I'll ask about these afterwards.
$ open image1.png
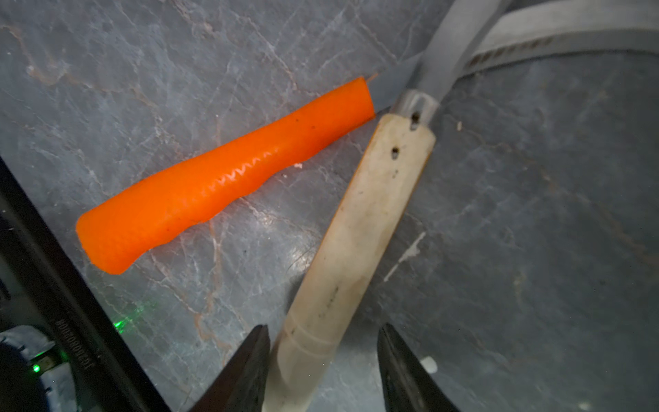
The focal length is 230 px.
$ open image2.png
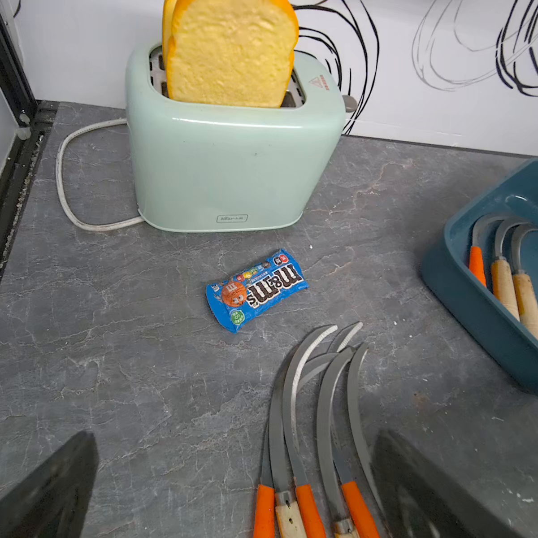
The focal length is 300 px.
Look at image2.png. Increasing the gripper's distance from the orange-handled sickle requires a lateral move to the left.
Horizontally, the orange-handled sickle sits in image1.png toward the left.
